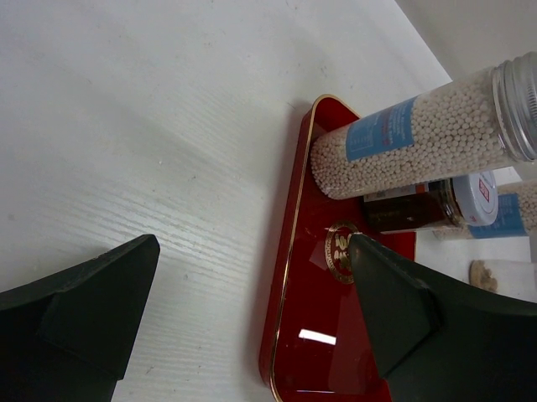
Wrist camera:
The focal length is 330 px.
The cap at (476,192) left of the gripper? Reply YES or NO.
NO.

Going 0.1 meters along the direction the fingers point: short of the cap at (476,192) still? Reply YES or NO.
NO.

